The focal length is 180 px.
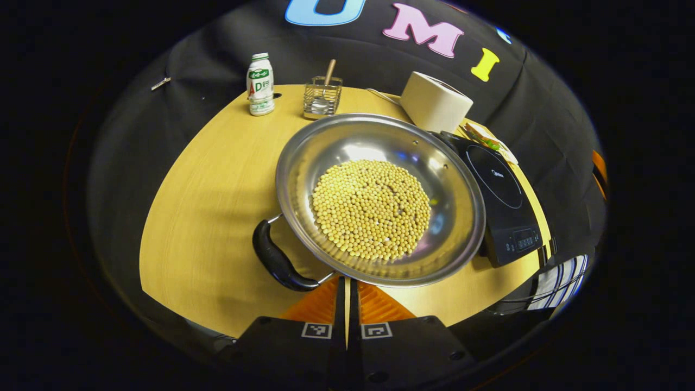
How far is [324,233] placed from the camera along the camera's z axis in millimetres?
197

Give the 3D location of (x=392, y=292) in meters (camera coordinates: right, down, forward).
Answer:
(0.057, 0.135, 0.186)

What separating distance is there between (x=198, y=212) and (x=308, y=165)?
0.190 meters

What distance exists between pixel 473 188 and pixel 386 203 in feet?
0.467

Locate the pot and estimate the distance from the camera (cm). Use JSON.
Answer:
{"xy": [380, 198], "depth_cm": 23.9}

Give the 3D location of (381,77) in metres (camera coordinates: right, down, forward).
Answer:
(0.153, -0.604, 0.573)

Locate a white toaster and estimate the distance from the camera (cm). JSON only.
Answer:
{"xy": [434, 100], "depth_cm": 32.7}

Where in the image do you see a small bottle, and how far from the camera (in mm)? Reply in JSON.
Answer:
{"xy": [260, 84], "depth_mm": 278}

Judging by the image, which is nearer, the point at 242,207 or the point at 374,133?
the point at 242,207

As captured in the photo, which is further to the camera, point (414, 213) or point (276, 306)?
point (414, 213)

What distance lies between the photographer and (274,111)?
0.373 m

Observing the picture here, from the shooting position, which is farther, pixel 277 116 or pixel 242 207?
pixel 277 116

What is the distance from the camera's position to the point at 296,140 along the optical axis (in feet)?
0.630

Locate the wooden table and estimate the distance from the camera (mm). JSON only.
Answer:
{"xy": [206, 190], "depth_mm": 215}

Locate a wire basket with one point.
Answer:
(322, 98)

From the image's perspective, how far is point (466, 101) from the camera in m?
0.294

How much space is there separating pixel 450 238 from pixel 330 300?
0.177 m

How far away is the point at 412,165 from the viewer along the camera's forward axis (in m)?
0.273

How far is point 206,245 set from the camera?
0.169 m

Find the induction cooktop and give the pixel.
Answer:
[502,201]

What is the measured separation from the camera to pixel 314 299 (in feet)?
0.326

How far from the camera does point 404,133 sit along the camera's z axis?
0.256 meters

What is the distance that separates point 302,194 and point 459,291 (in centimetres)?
28.5
